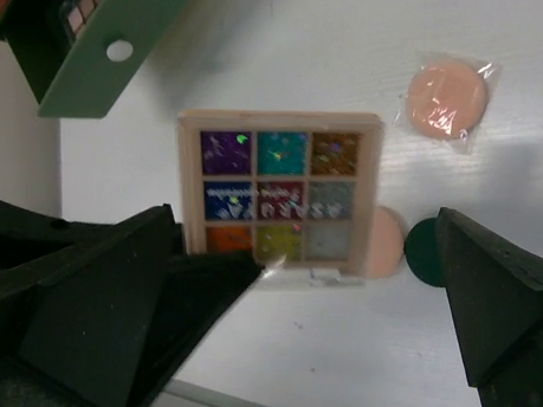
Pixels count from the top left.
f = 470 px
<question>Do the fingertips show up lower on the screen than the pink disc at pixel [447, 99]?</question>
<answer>yes</answer>
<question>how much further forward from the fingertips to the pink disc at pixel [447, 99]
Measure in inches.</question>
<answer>6.8in</answer>
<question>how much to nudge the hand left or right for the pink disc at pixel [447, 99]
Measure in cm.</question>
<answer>9.8cm right</answer>
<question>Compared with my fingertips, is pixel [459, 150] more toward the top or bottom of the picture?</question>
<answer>top</answer>
